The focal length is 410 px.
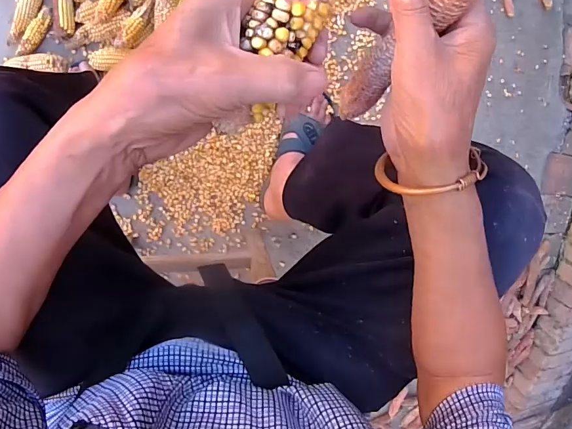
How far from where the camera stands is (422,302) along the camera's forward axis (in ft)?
0.97

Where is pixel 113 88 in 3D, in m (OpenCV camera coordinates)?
(-0.078, -0.055, 0.163)

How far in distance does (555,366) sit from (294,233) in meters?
1.00

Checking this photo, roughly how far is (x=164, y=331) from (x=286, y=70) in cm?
28.8

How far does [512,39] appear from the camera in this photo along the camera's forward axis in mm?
737

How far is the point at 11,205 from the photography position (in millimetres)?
185

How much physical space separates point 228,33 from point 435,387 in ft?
1.07

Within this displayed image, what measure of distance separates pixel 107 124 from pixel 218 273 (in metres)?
0.29

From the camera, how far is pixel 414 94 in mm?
185

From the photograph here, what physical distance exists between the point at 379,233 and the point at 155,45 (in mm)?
293

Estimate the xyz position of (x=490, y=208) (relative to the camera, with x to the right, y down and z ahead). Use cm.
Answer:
(17.0, -0.1, 30.6)

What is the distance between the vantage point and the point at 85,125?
6.80 inches

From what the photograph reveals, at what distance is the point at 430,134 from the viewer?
19.1 cm

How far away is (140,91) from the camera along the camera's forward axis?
16.2cm

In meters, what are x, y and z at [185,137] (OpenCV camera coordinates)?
(-0.052, -0.040, 0.202)

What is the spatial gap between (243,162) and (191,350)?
44.0 cm

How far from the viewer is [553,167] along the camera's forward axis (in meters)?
0.87

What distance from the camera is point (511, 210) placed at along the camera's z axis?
0.993 ft
